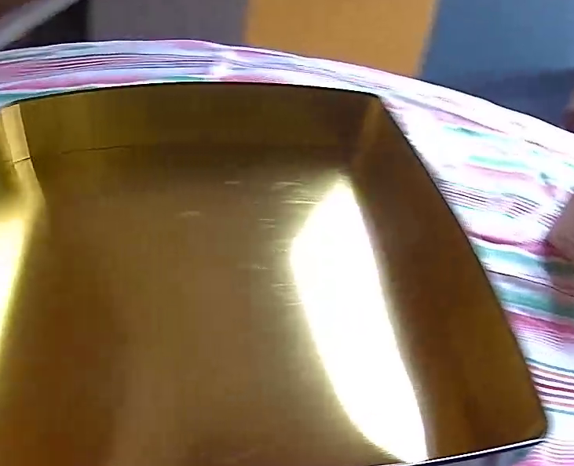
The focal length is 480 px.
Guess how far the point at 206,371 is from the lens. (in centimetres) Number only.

21.2

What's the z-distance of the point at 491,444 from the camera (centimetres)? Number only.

18.4

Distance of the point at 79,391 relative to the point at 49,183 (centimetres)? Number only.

17.0

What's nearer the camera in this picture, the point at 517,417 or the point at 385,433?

point at 517,417

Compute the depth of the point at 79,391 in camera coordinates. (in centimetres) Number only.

19.6

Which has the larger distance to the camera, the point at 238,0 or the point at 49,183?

point at 238,0

